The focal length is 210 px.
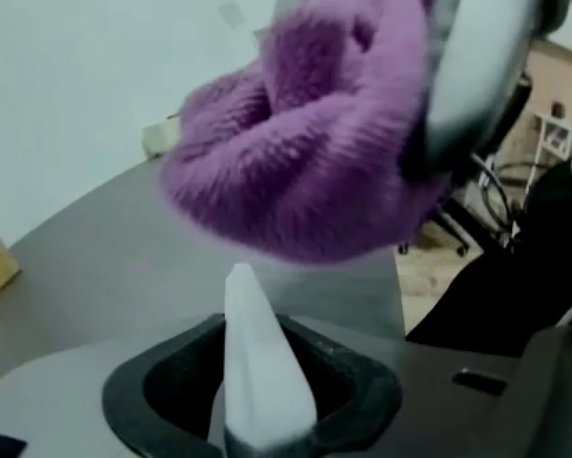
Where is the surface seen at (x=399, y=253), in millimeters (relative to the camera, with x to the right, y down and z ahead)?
(687, 150, 1235)

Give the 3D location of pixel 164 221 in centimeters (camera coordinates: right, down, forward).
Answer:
(-18.8, -1.0, 29.0)

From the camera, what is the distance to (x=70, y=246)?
0.817 ft

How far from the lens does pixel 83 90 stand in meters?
0.389

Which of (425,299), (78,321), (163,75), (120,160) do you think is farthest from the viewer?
(425,299)

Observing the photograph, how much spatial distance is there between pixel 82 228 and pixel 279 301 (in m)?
0.422

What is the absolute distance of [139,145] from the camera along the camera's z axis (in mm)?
655

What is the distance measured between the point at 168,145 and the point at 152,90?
31.1cm

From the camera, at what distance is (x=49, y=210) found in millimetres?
364

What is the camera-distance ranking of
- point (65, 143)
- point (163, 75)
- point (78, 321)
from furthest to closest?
point (163, 75) > point (65, 143) > point (78, 321)

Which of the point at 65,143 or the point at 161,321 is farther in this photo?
the point at 65,143

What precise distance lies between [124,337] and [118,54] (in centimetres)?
94.3

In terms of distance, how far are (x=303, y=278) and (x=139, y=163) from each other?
2.674ft

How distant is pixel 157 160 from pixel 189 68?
24.92 inches

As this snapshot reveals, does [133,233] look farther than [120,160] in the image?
No

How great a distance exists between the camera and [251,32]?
4.071 ft

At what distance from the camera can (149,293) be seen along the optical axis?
17.8cm

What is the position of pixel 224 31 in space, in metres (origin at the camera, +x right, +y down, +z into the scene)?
(-0.377, -1.414, 1.078)

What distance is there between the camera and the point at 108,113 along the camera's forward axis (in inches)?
19.68

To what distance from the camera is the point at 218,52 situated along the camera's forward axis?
1058 millimetres

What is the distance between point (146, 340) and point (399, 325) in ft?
0.646

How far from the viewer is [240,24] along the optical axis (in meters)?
1.161
